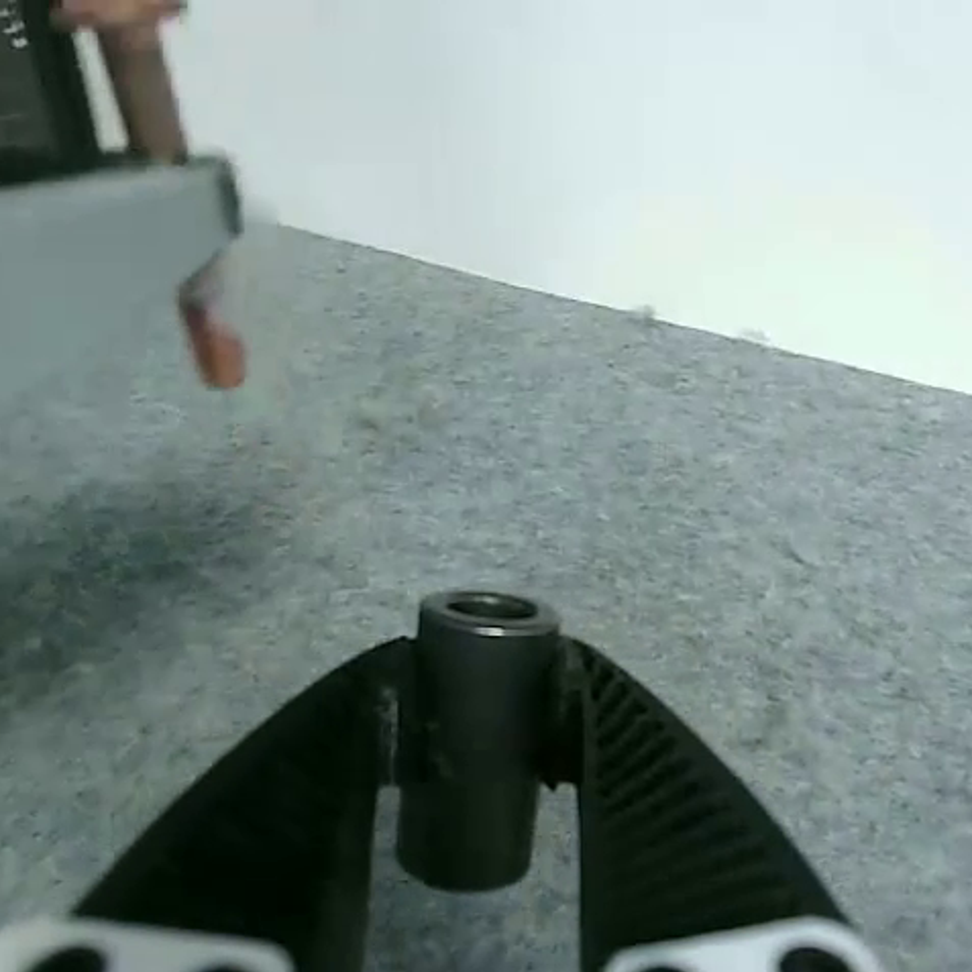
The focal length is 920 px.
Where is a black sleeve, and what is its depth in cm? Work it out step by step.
Location: (475, 736)
Edge pixels: (460, 892), (490, 592)
Apparent span = sqrt((490 - 460)^2 + (892 - 592)^2) = 301 px
Actual span: about 4.1 cm
Distance = focal length * actual span / apparent span = 920 * 4.1 / 301 = 12.5 cm
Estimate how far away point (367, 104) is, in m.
0.54
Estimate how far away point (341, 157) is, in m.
0.57
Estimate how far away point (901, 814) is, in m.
0.24
